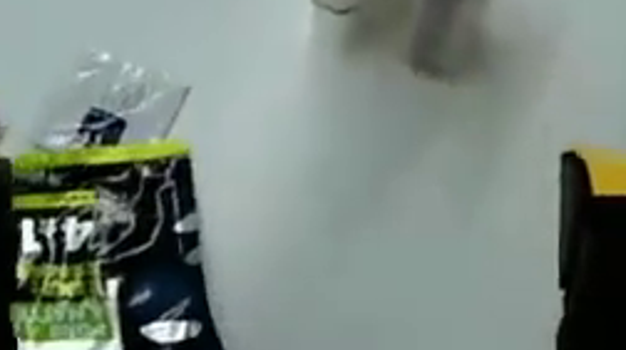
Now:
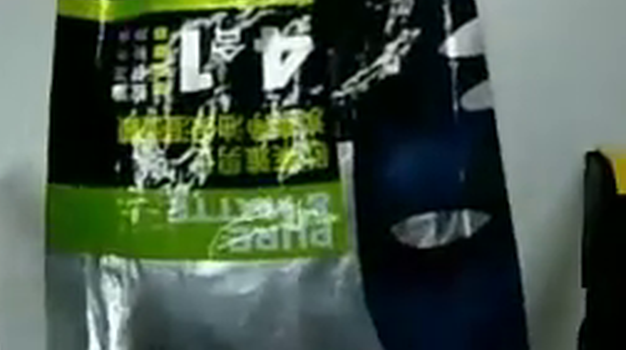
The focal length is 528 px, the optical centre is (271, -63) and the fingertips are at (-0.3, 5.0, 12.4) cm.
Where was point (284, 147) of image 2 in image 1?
[78, 282]
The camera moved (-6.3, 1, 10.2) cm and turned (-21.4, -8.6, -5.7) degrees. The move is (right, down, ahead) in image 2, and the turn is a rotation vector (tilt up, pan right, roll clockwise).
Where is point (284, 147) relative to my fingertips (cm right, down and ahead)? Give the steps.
In image 1: (78, 282)
Lens distortion: too large to triangulate
Estimated depth ≈ 12.0 cm
Right of the camera ≈ 0.3 cm
Down from the camera ≈ 5.1 cm
From the fingertips = (right, down, depth) - fingertips = (0.3, 5.1, 12.0) - (-0.3, 5.0, 12.4) = (0.6, 0.1, -0.4) cm
Would closing now pinch that exact spot? yes
